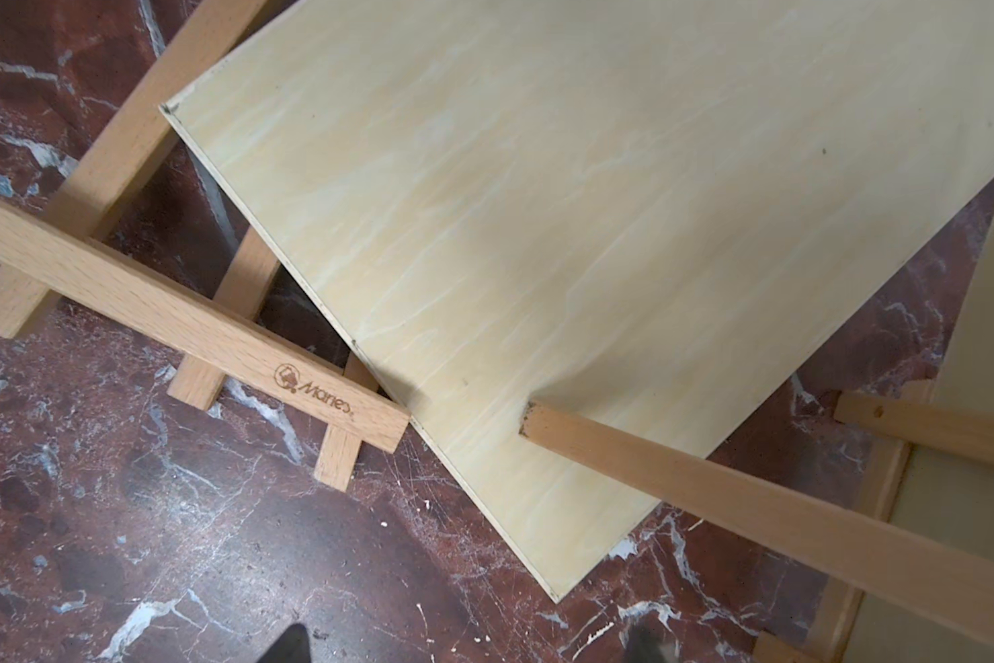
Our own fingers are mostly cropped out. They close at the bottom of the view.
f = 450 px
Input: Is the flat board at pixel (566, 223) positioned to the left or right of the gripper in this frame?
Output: That's right.
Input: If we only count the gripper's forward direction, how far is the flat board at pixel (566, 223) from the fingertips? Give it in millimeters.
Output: 182 mm ahead.
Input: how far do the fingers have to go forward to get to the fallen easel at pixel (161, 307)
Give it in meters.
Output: About 0.111 m, forward only.
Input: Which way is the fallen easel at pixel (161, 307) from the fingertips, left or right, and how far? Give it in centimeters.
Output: Roughly 12.2 cm left for the fallen easel at pixel (161, 307).
